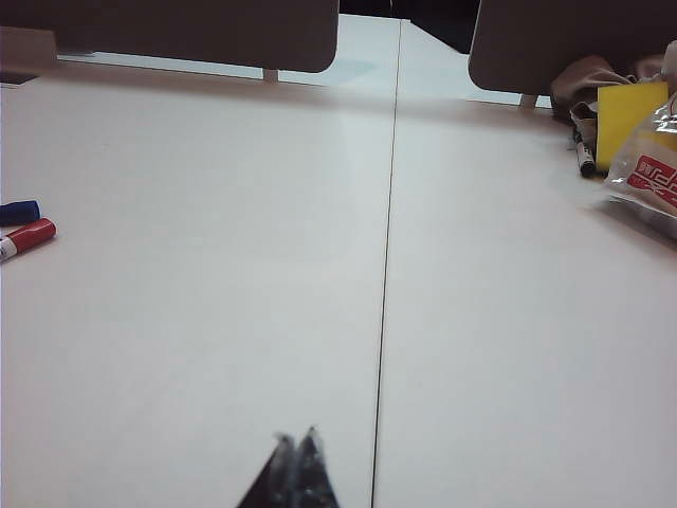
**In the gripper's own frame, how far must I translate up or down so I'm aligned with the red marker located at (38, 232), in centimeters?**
9.2 cm down.

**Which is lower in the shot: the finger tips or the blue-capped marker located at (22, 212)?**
The finger tips.

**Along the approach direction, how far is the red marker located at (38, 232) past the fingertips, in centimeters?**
24.4 cm.

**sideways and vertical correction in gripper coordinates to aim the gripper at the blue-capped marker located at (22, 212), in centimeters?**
24.7 cm left, 8.8 cm down.

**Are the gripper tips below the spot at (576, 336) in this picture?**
Yes.

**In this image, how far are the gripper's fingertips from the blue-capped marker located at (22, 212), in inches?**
14.8 in.

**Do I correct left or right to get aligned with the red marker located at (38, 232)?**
Left.

